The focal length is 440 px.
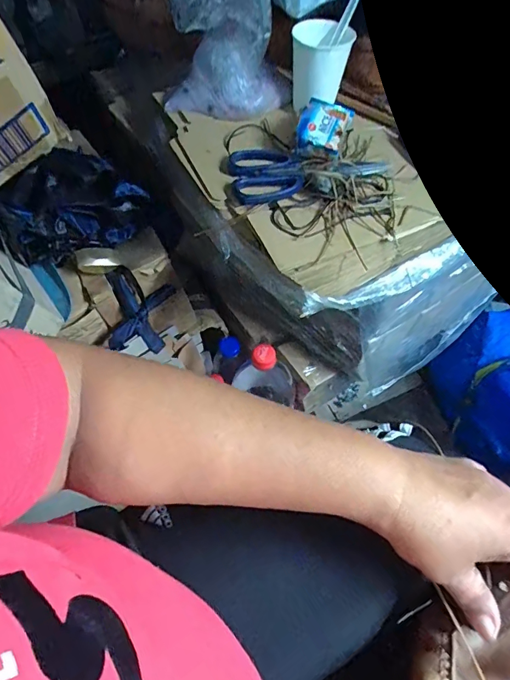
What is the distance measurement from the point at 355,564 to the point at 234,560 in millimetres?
89

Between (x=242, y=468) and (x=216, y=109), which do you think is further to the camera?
(x=216, y=109)

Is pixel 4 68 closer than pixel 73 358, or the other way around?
pixel 73 358

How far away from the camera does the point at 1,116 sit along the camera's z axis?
0.36m

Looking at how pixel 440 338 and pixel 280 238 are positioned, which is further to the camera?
pixel 440 338

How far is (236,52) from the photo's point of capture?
0.49 metres

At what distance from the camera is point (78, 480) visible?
0.805 ft

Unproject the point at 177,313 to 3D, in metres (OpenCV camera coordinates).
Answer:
(-0.113, -0.038, 0.634)

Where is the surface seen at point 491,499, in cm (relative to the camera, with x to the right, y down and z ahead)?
(14.4, 9.7, 26.5)

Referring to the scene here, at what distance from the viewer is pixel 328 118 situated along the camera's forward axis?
489 mm

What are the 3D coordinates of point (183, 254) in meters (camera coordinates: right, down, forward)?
(-0.101, -0.121, 0.614)

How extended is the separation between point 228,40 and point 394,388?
64.0cm

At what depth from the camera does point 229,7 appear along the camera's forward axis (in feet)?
1.52

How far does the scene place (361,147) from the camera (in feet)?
1.69

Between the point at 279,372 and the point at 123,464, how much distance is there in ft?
1.40

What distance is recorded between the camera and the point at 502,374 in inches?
21.63

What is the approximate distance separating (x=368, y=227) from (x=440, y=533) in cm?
29.6

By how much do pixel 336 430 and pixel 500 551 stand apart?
4.64 inches

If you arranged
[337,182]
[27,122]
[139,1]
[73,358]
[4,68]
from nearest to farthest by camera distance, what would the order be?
1. [73,358]
2. [4,68]
3. [27,122]
4. [337,182]
5. [139,1]

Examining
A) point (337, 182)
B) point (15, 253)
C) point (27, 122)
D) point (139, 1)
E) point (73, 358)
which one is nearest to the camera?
point (73, 358)

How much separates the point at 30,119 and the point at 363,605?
0.47 m

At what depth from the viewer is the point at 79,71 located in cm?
67.6

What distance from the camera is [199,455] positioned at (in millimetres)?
240
